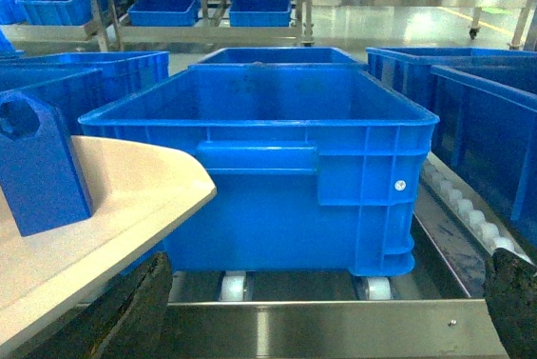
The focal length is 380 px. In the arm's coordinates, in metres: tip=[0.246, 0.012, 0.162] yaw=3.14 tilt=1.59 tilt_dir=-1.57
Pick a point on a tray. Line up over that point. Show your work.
Tray: at (122, 201)
Where the gripper would land: below the image
Offset right in the image ≈ -0.144 m
Offset up in the image ≈ 0.181 m
Image right, in the arm's axes = (cos(yaw), sin(yaw)) = (cos(3.14), sin(3.14)) = (-1.000, 0.002)
Image up, in the arm's axes = (-sin(yaw), cos(yaw)) = (-0.002, -1.000)
Move = offset right * image right + offset up * image up = -0.144 * (-1.000, 0.002) + 0.181 * (-0.002, -1.000) = (0.144, -0.181) m
Target = tip + move = (0.246, 0.012) + (0.144, -0.181) = (0.390, -0.169) m
Length of the move = sqrt(0.144^2 + (-0.181)^2) = 0.231 m
Lined up to begin with (within 0.02 m)? 0.231 >= 0.02, so no
